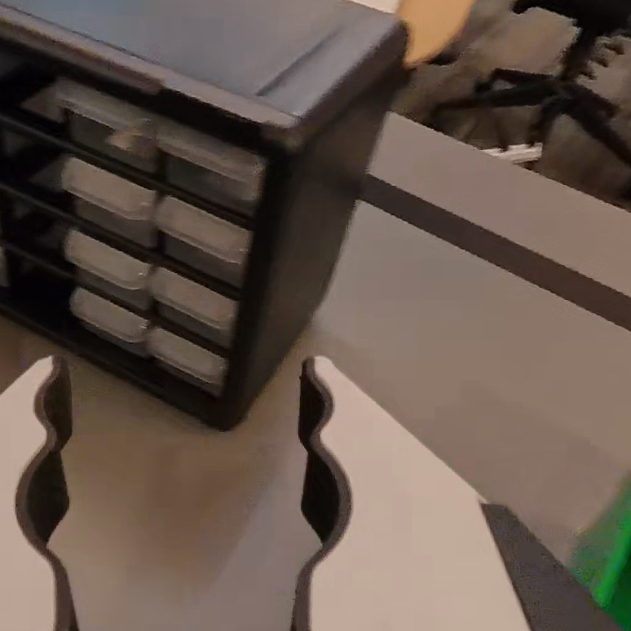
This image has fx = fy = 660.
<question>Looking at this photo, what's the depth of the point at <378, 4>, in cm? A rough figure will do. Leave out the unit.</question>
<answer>52</answer>
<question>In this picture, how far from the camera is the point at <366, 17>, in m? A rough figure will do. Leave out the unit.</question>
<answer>0.40</answer>
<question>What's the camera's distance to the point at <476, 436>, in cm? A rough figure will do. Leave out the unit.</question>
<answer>49</answer>
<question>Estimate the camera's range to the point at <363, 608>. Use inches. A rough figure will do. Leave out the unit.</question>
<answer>3</answer>
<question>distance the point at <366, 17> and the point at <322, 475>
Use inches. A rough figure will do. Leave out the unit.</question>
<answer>14</answer>
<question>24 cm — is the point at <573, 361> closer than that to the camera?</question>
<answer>No.</answer>
